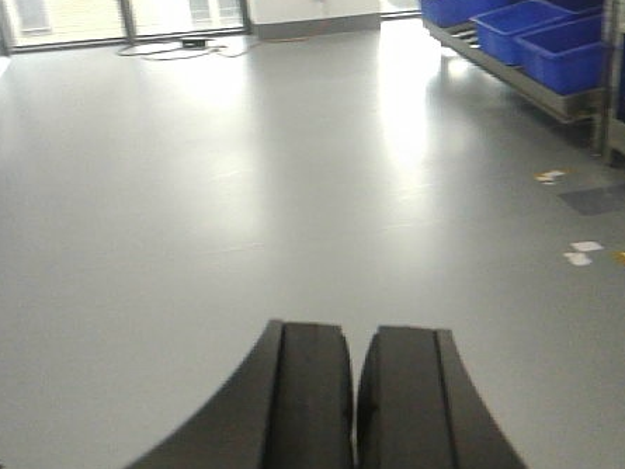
In the comparison between point (275, 202) and point (4, 277), the closer to the camera is point (4, 277).
Between point (589, 156) and point (267, 266), the lens is nearest to point (267, 266).
From point (267, 313) to point (267, 266) it is 0.2 meters.
The camera is separated from point (267, 313) by 1.8 meters.
The range from the camera to point (603, 250) is 1.9 meters.
The depth of point (552, 273) is 1.8 meters.
